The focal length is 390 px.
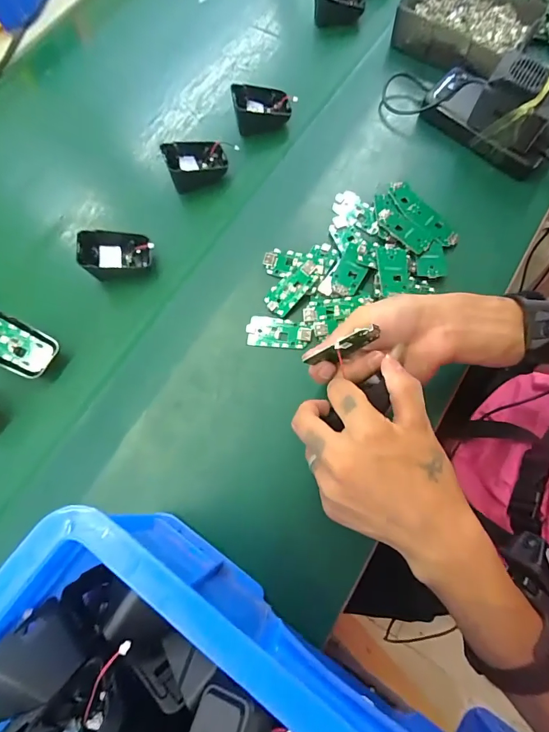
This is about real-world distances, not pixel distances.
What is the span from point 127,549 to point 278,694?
0.350 feet

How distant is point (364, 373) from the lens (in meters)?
0.30

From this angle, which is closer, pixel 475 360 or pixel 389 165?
pixel 475 360

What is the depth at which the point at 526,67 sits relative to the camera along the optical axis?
1.284ft

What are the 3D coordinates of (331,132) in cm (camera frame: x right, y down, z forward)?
(7.4, -28.1, 47.3)

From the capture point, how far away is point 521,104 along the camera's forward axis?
1.282 feet

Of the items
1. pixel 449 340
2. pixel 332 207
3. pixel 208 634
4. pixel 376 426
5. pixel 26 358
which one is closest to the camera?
pixel 208 634

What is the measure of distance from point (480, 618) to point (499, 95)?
0.49 metres

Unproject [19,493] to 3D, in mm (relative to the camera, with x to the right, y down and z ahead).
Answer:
(-235, 121, 385)

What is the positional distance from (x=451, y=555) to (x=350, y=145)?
455 millimetres

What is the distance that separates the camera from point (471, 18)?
1.612 feet

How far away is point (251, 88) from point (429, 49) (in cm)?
24.2

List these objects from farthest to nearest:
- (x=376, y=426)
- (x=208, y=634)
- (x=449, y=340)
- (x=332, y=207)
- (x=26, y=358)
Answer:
(x=332, y=207) → (x=26, y=358) → (x=449, y=340) → (x=376, y=426) → (x=208, y=634)

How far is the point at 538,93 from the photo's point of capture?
383 mm

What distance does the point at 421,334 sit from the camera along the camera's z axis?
30.5 centimetres

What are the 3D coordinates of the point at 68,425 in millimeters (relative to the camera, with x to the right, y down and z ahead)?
(-201, 61, 408)

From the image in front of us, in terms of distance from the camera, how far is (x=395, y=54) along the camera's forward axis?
0.51 metres

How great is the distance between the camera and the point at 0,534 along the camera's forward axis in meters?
0.37

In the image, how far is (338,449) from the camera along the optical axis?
0.809 feet

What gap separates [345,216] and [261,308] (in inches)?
5.72

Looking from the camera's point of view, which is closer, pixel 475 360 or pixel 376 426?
pixel 376 426

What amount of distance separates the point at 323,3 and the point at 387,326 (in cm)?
49.1

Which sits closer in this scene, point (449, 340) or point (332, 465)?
point (332, 465)
